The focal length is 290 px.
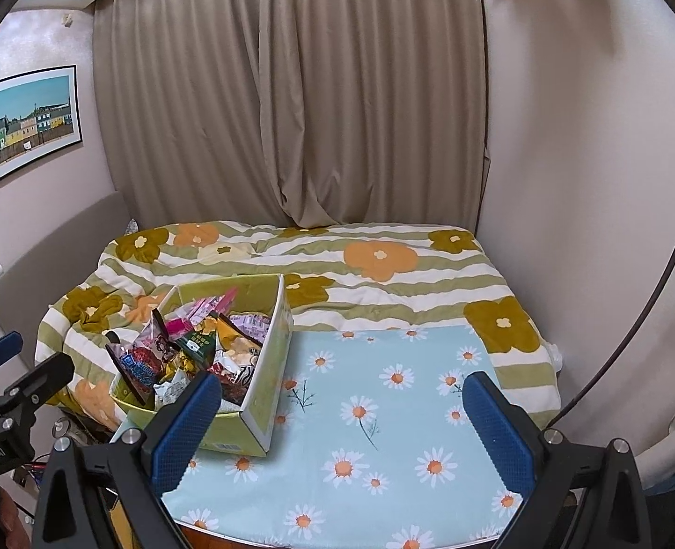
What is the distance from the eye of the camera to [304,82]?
104.4cm

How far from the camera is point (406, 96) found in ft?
3.591

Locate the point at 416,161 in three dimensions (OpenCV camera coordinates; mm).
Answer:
(380, -553, 1293)

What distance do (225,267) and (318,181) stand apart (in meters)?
0.605

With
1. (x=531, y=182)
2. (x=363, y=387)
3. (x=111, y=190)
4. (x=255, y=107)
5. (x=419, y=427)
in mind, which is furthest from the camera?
(x=111, y=190)

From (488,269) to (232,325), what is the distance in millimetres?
982

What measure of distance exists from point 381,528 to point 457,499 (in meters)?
0.112

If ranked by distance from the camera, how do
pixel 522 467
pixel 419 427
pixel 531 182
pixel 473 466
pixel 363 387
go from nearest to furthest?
pixel 522 467 → pixel 473 466 → pixel 419 427 → pixel 363 387 → pixel 531 182

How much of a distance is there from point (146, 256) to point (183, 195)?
400 mm

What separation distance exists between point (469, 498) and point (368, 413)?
216 millimetres

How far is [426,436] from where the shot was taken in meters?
0.377

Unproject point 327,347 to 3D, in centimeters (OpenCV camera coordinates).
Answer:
(-2.0, 14.3, 55.6)

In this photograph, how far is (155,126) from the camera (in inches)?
43.25

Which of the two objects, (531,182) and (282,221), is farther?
(282,221)

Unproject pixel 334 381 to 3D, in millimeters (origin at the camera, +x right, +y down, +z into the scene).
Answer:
(-5, 187, 485)

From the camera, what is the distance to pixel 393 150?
1294 millimetres

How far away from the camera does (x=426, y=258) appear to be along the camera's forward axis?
1.121 metres

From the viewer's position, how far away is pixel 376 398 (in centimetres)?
44.7

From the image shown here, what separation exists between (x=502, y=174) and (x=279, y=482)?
4.523 feet

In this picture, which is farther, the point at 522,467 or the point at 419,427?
the point at 419,427

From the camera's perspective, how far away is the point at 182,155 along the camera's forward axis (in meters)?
1.225

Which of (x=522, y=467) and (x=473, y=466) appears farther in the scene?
(x=473, y=466)

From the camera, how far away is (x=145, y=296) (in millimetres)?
1019
